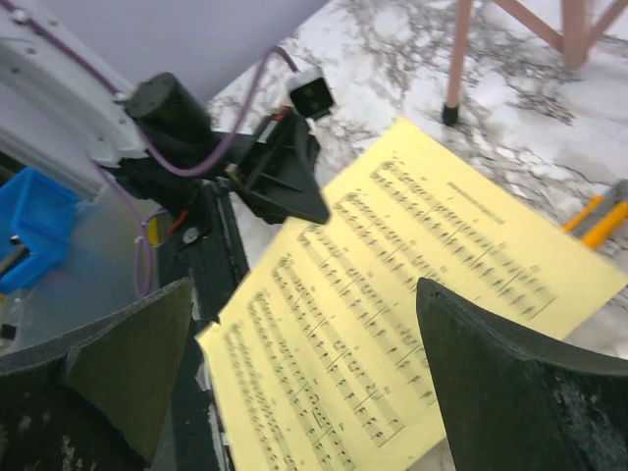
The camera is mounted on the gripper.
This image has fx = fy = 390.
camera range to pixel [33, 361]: 2.9 inches
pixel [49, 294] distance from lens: 29.8 inches
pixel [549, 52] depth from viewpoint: 16.4 inches
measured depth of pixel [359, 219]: 12.2 inches
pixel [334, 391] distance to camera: 10.4 inches
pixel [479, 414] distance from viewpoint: 3.6 inches
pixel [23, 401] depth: 2.5 inches
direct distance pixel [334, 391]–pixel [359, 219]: 5.1 inches
